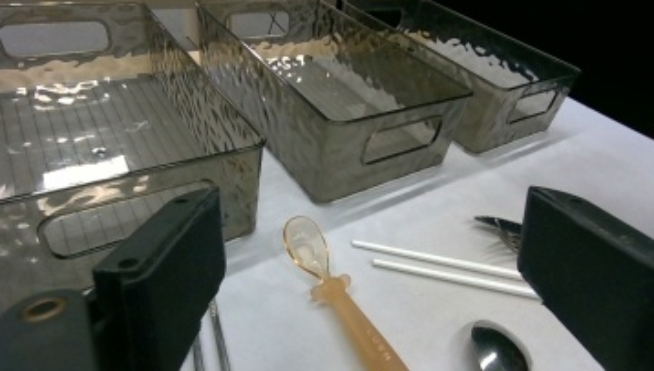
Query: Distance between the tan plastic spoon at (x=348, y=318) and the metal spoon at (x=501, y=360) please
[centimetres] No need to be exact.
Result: Roughly 9 cm.
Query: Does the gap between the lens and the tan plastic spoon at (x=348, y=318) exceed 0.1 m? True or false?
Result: true
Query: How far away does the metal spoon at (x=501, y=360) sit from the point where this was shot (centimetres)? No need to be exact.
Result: Estimated at 22 cm.
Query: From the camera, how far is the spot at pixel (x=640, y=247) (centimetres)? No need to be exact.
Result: That's 7 cm.
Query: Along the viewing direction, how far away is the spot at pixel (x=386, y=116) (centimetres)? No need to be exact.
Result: It's about 28 cm away.
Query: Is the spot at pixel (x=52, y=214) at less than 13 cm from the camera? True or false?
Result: false
